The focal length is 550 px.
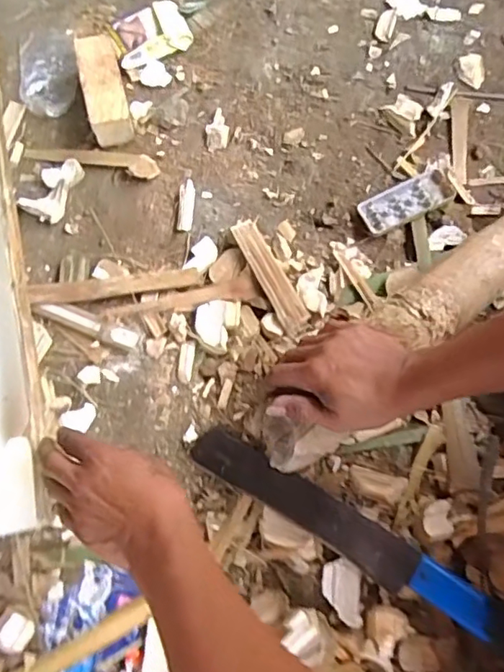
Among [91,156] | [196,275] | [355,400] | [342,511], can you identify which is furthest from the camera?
[91,156]

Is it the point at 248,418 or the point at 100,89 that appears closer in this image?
the point at 248,418

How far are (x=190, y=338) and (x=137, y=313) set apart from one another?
0.215 ft

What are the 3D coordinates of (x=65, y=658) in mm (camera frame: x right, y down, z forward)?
(-176, 305, 508)

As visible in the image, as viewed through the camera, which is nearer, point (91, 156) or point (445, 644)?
point (445, 644)

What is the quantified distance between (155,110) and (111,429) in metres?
0.40

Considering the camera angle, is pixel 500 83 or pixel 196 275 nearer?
pixel 196 275

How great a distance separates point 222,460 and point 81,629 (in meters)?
0.21

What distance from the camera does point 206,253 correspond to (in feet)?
2.09

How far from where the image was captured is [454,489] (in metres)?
0.54

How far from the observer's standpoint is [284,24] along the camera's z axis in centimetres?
72.9

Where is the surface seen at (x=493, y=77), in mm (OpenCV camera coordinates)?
(310, -332, 723)

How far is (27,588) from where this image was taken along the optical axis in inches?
20.95

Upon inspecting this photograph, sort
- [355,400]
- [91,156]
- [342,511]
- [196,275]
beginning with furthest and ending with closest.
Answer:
[91,156] → [196,275] → [342,511] → [355,400]

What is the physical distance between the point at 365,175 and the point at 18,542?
22.29 inches

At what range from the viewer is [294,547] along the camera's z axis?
51.8 centimetres

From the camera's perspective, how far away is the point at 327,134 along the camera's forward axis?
0.69 metres

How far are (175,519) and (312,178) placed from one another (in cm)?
45.2

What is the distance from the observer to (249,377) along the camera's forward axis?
598 millimetres

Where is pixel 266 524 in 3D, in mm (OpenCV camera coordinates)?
(14, 185, 534)

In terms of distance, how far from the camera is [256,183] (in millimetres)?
671

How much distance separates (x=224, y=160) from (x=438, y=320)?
33.5cm

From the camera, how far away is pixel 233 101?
709mm
